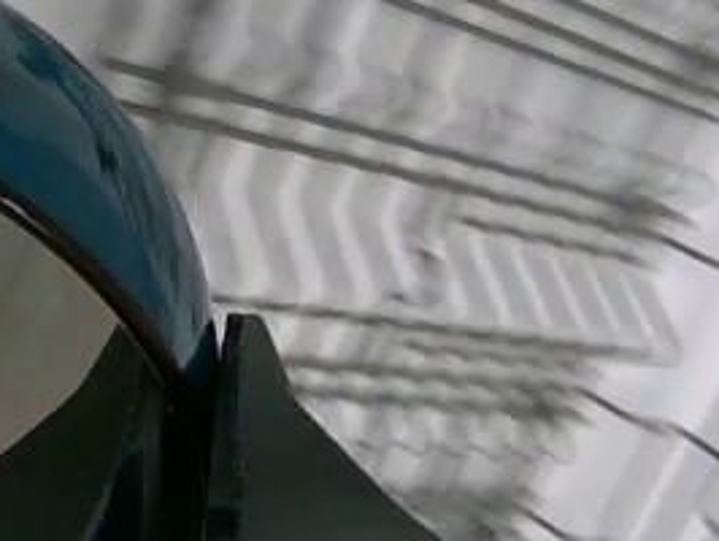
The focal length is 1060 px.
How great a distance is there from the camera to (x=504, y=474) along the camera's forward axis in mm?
641

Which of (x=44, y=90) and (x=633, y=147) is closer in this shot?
(x=44, y=90)

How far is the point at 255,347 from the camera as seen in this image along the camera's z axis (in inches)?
4.88

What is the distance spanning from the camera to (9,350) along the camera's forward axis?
0.167 m

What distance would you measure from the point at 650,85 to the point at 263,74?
229 millimetres

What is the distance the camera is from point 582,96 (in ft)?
1.744

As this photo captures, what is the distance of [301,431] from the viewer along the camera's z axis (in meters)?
0.098

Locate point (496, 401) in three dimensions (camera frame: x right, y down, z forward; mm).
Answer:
(74, 72, 605)

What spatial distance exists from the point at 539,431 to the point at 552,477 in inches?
1.84

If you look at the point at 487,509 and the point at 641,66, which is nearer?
the point at 641,66

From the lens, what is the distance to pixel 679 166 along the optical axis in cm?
60.0

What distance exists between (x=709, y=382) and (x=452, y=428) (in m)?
0.219

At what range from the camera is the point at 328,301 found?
50.2cm

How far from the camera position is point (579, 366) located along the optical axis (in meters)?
0.635

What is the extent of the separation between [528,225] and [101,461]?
478 millimetres

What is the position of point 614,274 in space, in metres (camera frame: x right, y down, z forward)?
(0.142, 0.001, 0.614)

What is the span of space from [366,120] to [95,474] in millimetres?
387

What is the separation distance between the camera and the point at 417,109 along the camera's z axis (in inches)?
18.79

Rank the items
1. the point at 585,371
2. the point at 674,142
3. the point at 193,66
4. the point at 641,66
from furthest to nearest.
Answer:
the point at 585,371 → the point at 674,142 → the point at 641,66 → the point at 193,66

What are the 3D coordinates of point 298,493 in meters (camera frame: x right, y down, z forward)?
(-0.005, 0.017, 0.084)

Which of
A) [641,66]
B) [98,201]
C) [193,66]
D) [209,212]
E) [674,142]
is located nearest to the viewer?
[98,201]

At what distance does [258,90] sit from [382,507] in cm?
35.8

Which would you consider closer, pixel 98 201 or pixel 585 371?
pixel 98 201
